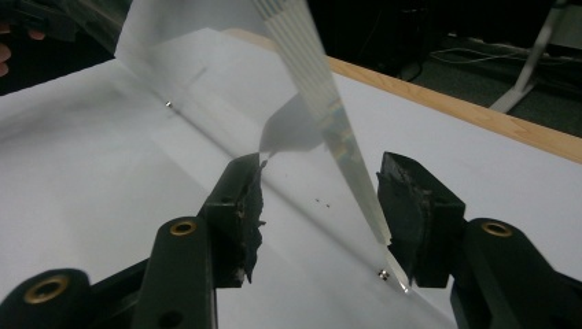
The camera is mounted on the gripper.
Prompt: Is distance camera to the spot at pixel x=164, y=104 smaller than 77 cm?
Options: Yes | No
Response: Yes

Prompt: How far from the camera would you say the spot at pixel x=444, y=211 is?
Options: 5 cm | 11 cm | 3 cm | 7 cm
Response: 7 cm

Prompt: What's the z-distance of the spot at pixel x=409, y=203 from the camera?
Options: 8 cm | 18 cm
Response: 8 cm

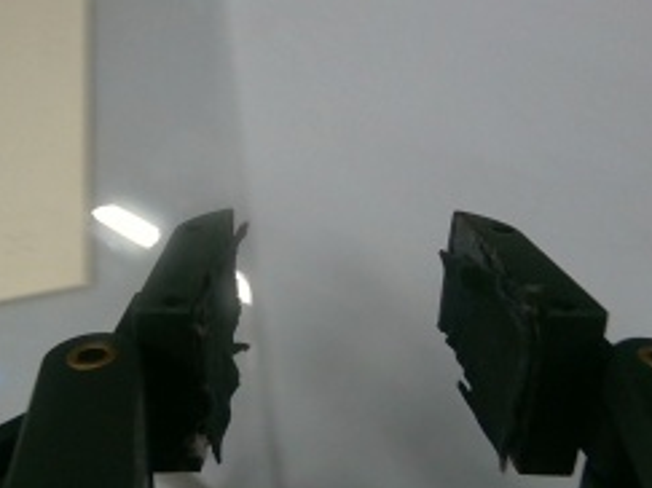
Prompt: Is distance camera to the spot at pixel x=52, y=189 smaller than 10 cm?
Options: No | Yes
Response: No

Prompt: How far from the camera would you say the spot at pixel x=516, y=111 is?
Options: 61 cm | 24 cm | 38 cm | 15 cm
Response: 24 cm

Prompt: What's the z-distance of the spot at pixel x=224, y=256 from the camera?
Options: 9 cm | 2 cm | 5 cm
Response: 9 cm

